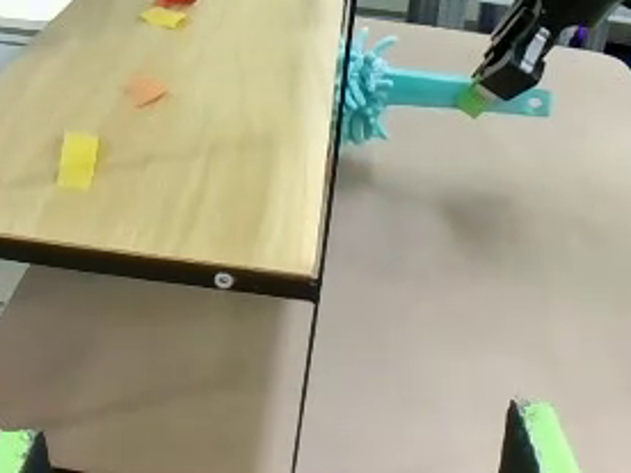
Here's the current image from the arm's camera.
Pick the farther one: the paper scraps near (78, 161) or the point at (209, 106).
The point at (209, 106)

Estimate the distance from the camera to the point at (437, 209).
27.4 inches

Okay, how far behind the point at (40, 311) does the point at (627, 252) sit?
5.8 inches

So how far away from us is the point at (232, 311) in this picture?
21.8 inches

